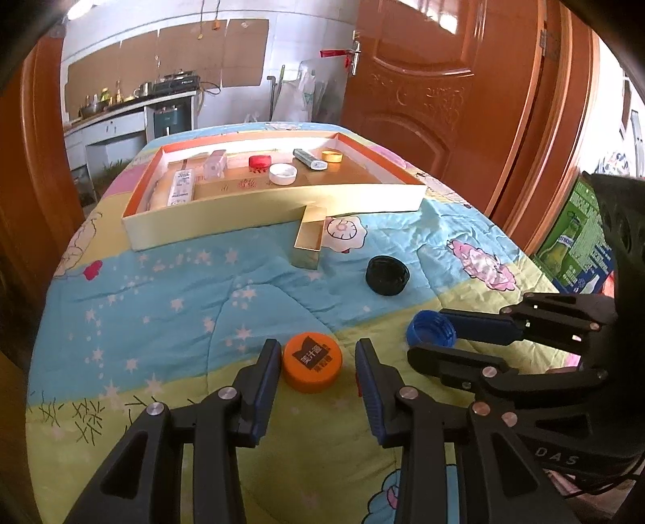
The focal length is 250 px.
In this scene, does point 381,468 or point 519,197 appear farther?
point 519,197

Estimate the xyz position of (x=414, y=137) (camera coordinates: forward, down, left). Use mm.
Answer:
(677, -478, -311)

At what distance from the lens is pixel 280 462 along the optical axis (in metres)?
0.087

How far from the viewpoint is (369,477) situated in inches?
3.35

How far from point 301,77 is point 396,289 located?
4.857ft

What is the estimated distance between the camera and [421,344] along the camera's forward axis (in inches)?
4.82

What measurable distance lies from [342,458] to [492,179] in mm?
676

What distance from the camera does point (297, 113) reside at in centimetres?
123.5

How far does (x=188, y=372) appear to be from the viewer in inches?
4.26

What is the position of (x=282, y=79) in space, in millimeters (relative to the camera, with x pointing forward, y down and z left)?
(1535, -1692, 316)

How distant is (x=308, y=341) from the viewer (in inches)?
4.78

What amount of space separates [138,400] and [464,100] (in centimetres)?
82.5

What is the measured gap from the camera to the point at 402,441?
6.5 cm

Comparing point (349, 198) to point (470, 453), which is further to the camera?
point (349, 198)

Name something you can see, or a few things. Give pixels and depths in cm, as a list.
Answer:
- orange cap (312, 362): 11.3 cm
- patterned quilt (170, 306): 13.3 cm

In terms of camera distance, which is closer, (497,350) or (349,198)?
(497,350)

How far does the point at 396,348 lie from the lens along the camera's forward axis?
0.451 feet

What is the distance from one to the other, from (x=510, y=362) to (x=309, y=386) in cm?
14.5
